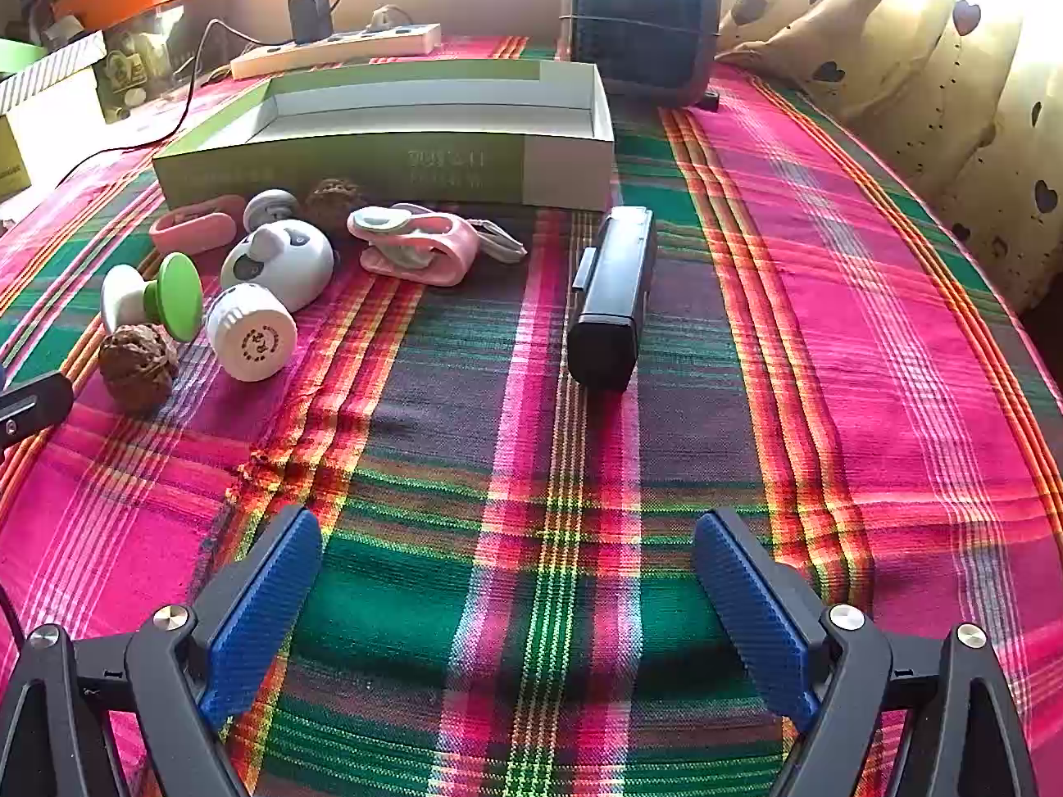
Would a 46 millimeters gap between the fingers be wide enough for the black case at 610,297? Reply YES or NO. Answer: YES.
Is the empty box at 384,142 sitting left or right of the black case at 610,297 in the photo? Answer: left
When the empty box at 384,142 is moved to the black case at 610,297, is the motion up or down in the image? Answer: down
